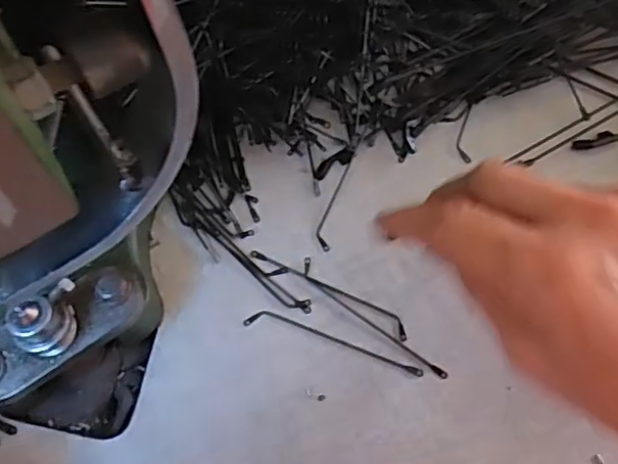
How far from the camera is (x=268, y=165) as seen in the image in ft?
1.128

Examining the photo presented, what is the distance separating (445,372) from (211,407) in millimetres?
109

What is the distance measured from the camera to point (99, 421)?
0.294 metres

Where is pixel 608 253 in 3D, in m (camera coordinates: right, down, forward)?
(0.091, 0.007, 0.192)

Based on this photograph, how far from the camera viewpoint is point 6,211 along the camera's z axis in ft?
0.481

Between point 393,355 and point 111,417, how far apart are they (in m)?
0.136

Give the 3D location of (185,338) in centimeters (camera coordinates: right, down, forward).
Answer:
(-5.9, 5.1, 30.2)

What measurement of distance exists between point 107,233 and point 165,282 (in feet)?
0.331

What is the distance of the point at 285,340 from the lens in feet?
0.988

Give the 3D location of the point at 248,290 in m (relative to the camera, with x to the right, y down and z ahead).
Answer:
(-0.030, 0.029, 0.311)

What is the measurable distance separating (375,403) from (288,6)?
7.68 inches

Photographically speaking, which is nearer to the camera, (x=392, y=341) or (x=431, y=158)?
(x=392, y=341)

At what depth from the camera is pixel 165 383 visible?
293 millimetres

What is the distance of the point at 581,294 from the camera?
191 millimetres

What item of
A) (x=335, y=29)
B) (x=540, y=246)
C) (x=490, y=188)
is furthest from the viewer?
(x=335, y=29)

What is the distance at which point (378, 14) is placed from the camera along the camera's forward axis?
12.82 inches

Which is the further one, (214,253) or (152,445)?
(214,253)

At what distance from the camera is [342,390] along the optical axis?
29.0 cm

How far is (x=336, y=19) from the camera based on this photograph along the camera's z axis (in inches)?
12.48

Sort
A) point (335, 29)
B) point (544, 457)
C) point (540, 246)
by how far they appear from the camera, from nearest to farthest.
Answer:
1. point (540, 246)
2. point (544, 457)
3. point (335, 29)

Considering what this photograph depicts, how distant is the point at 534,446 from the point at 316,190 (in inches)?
6.32

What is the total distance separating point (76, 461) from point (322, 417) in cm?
11.1

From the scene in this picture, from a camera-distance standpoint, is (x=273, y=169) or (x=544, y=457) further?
(x=273, y=169)
